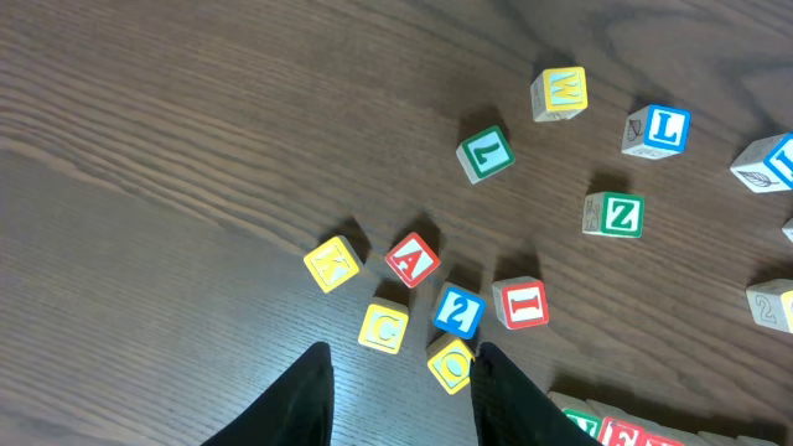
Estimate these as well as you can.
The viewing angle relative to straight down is 1°.
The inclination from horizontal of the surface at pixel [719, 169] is 0°.
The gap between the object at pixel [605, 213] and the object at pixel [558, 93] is 0.058 meters.
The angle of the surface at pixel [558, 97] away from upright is 88°.
